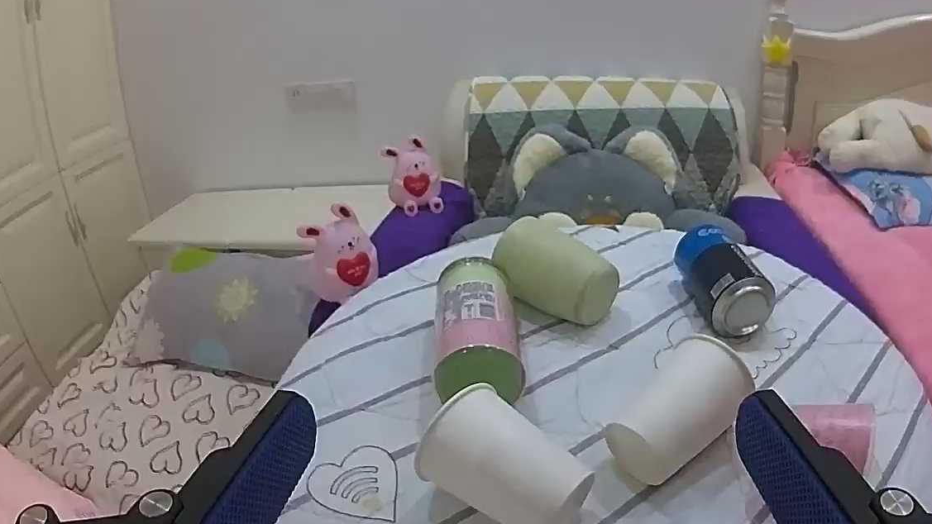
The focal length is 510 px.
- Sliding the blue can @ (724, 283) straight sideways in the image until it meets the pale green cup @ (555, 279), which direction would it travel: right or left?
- left
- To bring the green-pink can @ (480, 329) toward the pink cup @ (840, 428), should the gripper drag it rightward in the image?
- yes
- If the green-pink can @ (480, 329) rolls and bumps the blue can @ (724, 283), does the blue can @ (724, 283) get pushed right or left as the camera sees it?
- right
